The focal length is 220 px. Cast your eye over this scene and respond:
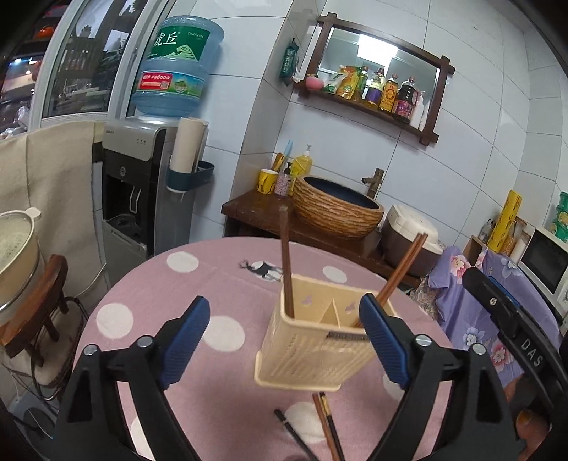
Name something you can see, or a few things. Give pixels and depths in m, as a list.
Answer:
- cream utensil holder (315, 348): 0.201 m
- pink bench (141, 290): 0.319 m

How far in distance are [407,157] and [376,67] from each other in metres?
0.504

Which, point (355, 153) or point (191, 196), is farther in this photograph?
point (355, 153)

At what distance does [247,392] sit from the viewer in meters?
0.234

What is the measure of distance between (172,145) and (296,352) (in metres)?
0.651

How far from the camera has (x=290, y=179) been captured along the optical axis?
0.980 m

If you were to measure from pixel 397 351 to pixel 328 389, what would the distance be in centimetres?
26.6

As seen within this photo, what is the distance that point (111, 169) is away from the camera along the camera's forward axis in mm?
570

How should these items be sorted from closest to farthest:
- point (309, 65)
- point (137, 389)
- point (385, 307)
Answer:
point (137, 389)
point (385, 307)
point (309, 65)

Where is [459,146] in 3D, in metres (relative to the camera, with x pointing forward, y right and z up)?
(0.805, 0.937, 0.490)

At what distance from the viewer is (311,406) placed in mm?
234

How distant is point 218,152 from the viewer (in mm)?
756

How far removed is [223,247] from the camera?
521 millimetres

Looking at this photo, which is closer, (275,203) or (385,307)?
(385,307)

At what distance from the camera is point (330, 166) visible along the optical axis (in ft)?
3.444

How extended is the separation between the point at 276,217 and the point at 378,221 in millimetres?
380

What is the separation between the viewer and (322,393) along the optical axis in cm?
25.2

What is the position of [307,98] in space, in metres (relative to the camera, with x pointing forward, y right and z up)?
(0.938, 0.116, 0.712)
